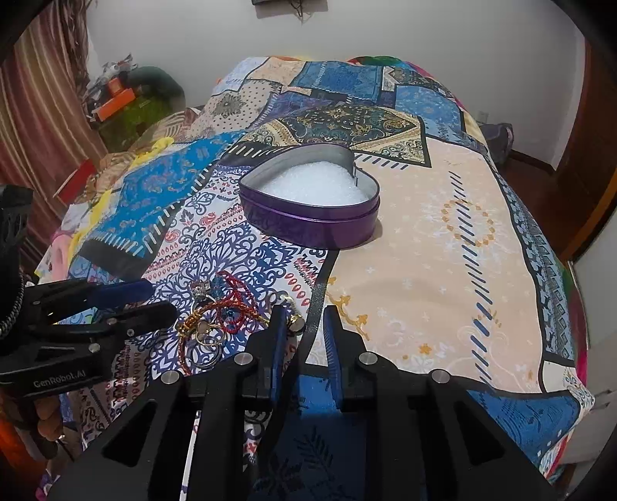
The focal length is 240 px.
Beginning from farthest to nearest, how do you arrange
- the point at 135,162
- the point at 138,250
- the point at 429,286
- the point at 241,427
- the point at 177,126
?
1. the point at 177,126
2. the point at 135,162
3. the point at 138,250
4. the point at 429,286
5. the point at 241,427

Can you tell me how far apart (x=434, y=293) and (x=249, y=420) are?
12.4 cm

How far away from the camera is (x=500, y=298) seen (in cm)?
11.5

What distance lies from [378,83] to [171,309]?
0.746 meters

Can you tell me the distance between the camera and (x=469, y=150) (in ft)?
0.770

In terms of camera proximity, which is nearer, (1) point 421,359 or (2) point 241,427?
(2) point 241,427

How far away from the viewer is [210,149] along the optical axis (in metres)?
0.317

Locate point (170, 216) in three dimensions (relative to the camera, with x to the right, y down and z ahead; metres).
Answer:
(-0.131, -0.039, 0.214)

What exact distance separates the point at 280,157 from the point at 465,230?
168mm

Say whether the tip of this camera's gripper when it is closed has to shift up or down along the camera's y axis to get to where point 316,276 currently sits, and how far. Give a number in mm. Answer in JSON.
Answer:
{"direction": "up", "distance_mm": 23}

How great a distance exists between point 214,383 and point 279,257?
0.334 ft

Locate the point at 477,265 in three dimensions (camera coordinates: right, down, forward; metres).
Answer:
(0.129, 0.008, 0.139)

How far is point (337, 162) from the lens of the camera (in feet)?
0.652

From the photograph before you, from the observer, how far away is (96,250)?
0.204 meters

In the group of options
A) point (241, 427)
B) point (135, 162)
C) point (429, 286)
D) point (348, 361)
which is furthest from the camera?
point (135, 162)

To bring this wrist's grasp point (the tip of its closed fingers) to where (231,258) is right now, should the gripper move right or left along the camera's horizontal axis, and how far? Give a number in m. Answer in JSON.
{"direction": "left", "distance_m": 0.050}

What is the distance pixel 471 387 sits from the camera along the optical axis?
7.8 cm

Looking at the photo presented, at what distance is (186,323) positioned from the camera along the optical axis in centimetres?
13.6

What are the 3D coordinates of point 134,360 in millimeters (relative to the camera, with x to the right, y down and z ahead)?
(-110, 70, 119)

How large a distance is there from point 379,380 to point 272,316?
57 millimetres

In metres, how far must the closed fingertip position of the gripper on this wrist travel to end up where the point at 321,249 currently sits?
0.052

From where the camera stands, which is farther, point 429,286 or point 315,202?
point 315,202

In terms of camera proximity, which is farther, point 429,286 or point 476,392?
point 429,286

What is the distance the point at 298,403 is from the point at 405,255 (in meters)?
0.113

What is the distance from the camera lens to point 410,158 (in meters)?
0.227

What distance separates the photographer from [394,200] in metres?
0.189

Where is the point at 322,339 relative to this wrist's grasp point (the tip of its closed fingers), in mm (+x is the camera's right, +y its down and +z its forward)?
(10, 7, -12)
